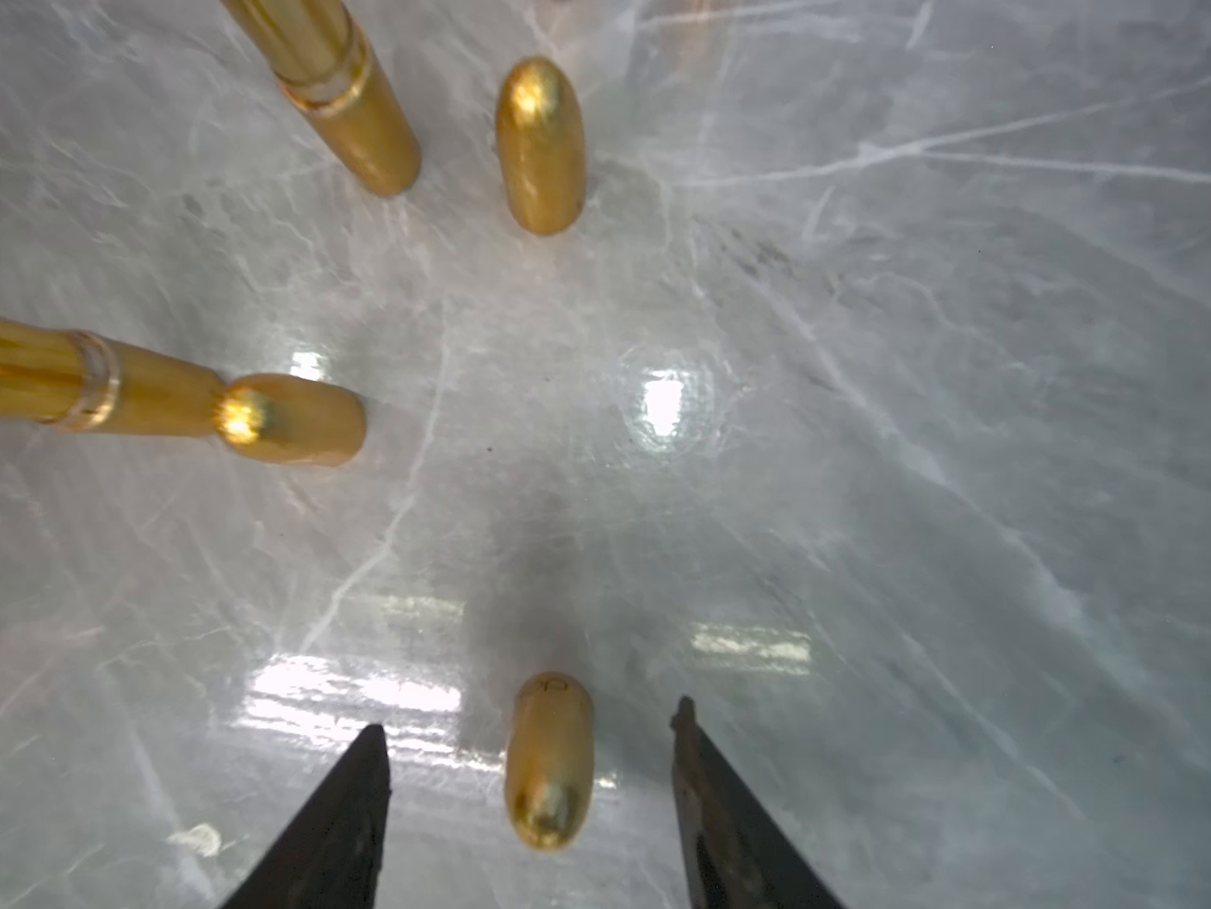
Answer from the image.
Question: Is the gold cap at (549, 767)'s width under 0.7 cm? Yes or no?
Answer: No

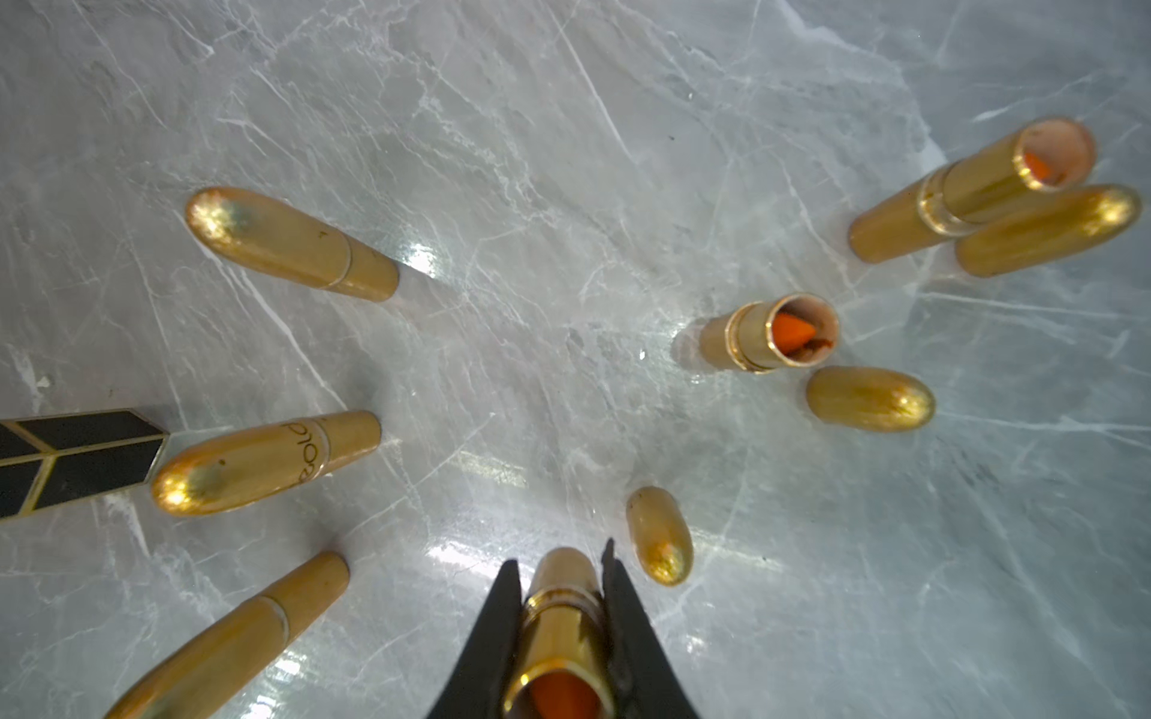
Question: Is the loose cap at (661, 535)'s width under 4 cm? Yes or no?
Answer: Yes

